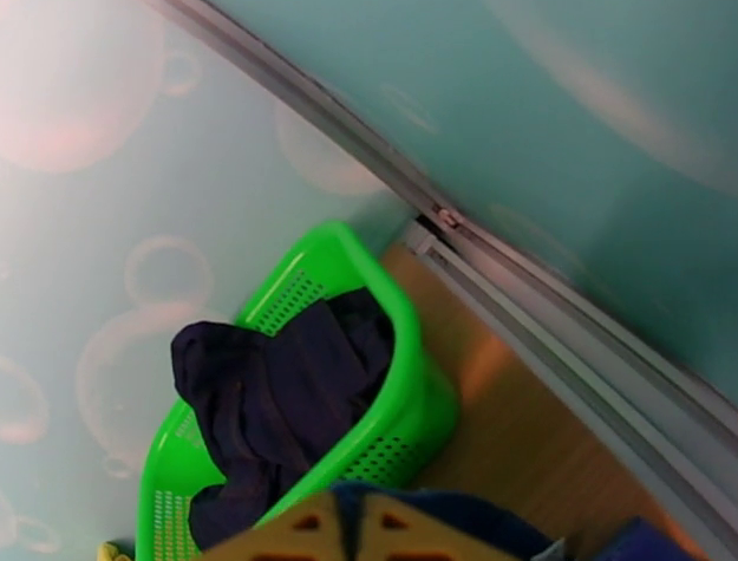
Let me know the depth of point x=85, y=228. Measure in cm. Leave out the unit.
47.7
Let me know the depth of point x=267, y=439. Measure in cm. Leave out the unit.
38.4
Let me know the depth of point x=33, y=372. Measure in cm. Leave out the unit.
51.7
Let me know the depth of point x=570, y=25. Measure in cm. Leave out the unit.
9.8
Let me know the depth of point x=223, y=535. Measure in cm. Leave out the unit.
40.9
